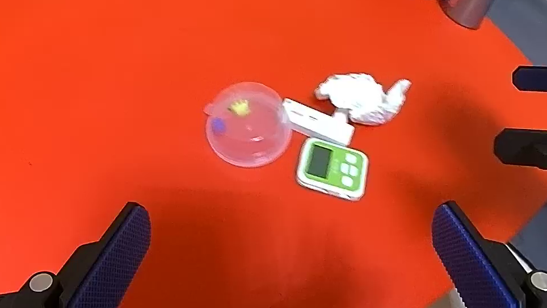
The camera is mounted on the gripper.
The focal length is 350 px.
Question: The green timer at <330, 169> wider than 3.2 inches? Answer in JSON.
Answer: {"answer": false}

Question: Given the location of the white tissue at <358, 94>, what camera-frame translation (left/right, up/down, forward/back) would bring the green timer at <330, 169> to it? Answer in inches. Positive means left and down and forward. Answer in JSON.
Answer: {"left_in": -1.0, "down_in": -2.1, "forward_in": 0.9}

